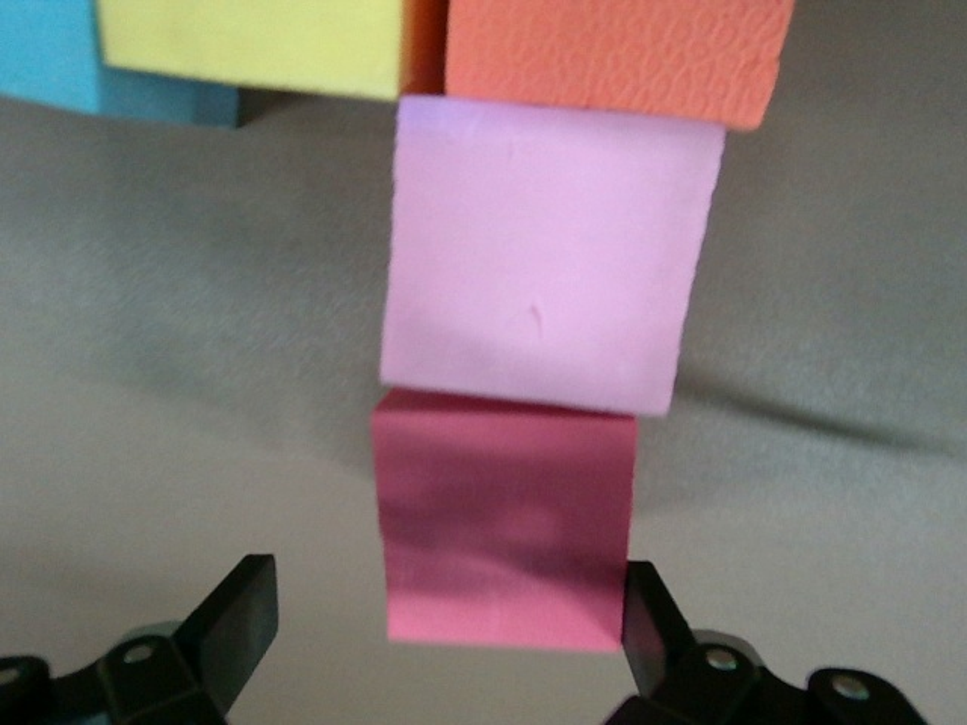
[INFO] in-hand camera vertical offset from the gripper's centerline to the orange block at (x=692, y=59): Up by 122 millimeters.
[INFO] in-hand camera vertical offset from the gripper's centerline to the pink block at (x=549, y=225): Up by 94 millimeters.
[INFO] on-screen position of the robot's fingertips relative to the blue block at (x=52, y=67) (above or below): Below.
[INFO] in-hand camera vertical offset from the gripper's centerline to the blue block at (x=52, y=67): Up by 126 millimeters.
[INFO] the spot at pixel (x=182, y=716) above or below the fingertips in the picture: Below.
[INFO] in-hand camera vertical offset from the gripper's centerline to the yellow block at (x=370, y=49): Up by 126 millimeters.
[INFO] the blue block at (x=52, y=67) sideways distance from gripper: Left by 77 millimeters.
